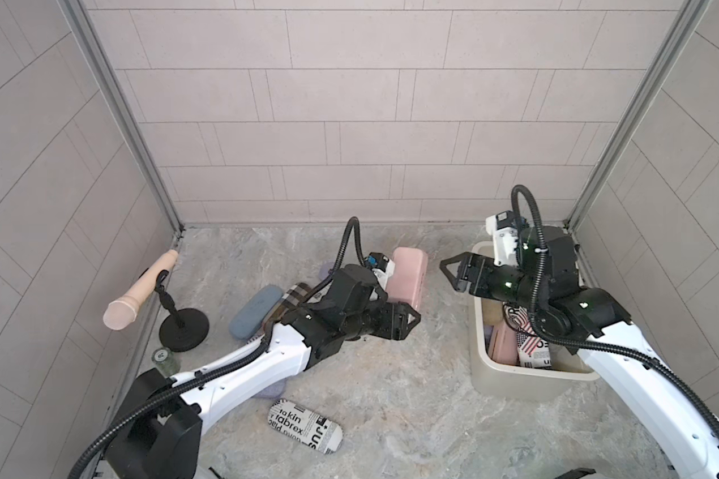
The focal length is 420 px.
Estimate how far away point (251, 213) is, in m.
1.249
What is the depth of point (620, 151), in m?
1.036
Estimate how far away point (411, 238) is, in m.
1.198
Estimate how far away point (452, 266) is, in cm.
113.1
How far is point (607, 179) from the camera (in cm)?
110.2
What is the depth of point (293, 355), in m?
0.548
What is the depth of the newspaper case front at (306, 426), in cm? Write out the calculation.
Physical size: about 16.1 cm
Opposite edges: (270, 406), (341, 445)
Size in pixels = sqrt((341 - 270)^2 + (445 - 406)^2) = 81 px
Depth = focal length * physical size / size in pixels = 420 * 16.1 / 81 = 83.5 cm
